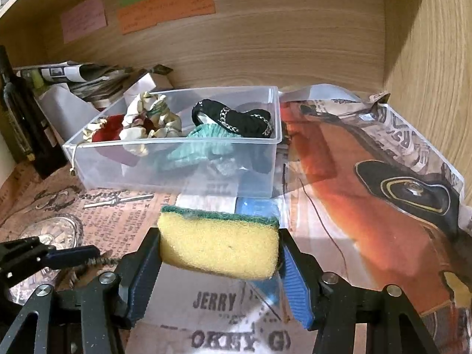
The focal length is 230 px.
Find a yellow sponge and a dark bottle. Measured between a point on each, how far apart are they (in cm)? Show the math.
Yellow sponge: pixel (212, 242), depth ≈ 10.0 cm
Dark bottle: pixel (34, 135), depth ≈ 32.5 cm
Gap in the image plane ≈ 35.8 cm
Depth gap = 32.5 - 10.0 = 22.5 cm
Distance = √(gap in the image plane² + depth gap²) = √(35.8² + 22.5²) = 42.3 cm
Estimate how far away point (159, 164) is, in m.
0.23
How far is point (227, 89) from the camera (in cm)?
32.1
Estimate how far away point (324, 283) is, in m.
0.07
